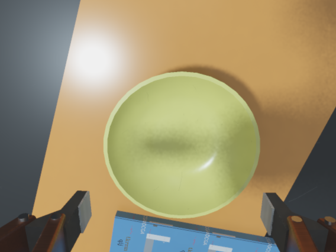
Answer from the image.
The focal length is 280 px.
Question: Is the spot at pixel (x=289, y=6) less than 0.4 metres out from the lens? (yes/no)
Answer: Yes.

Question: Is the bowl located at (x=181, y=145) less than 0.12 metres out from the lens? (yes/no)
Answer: No.

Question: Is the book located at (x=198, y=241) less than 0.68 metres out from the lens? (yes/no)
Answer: Yes.

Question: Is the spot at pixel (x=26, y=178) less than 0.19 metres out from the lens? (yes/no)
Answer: No.

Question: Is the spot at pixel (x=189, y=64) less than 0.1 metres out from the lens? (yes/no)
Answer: No.

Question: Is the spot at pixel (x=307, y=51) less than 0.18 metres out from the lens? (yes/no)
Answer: No.

